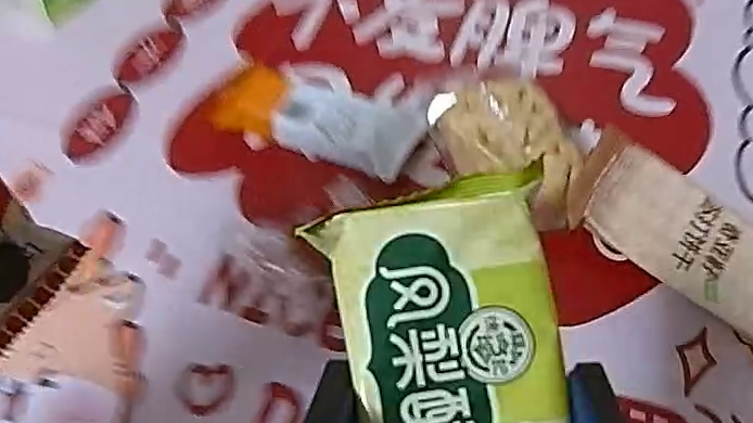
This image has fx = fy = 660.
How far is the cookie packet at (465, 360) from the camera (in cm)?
11.1
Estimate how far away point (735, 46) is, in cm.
39.5
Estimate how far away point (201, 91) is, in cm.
40.7
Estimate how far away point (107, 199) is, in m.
0.36
